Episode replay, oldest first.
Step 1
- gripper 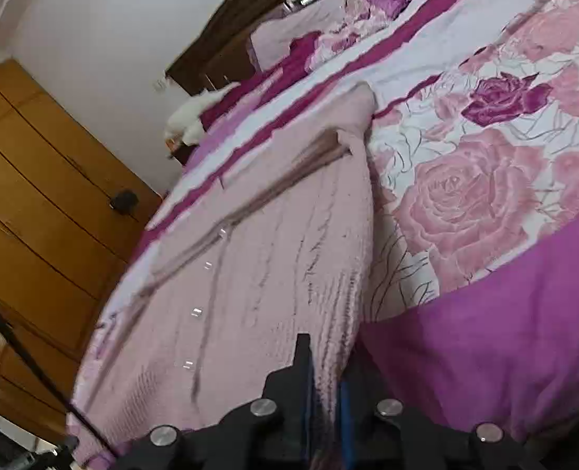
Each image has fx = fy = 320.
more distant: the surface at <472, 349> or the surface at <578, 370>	the surface at <472, 349>
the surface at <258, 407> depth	7 cm
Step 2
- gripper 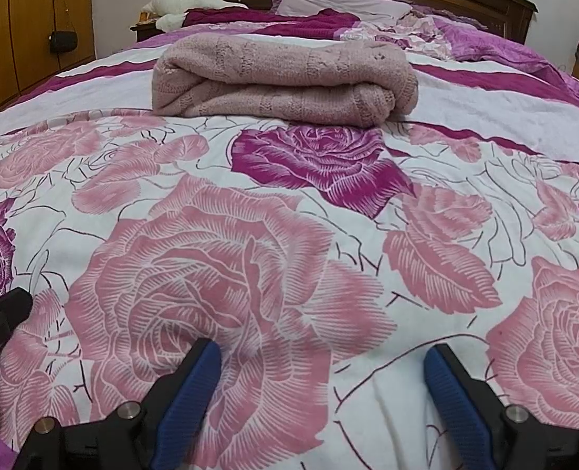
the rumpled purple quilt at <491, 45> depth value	54 cm
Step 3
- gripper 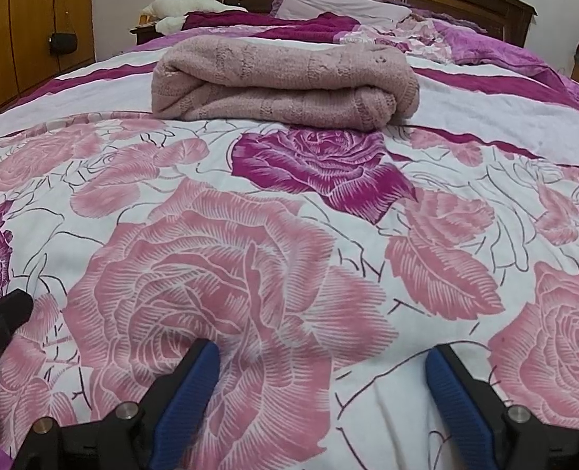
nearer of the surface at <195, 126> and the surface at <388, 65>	the surface at <388, 65>
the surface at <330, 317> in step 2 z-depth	11 cm
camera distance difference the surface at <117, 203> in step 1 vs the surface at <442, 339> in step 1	210 cm
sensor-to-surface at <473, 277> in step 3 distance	12 cm
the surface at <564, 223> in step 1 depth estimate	13 cm
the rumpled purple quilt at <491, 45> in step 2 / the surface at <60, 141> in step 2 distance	81 cm
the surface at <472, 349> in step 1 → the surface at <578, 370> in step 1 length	6 cm
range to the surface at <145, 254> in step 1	78 cm
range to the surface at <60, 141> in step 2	22 cm
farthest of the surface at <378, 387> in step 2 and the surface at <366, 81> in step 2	the surface at <366, 81> in step 2
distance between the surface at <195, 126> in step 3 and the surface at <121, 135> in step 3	6 cm
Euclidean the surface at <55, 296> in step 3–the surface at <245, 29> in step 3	135 cm
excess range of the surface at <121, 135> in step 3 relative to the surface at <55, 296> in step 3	11 cm
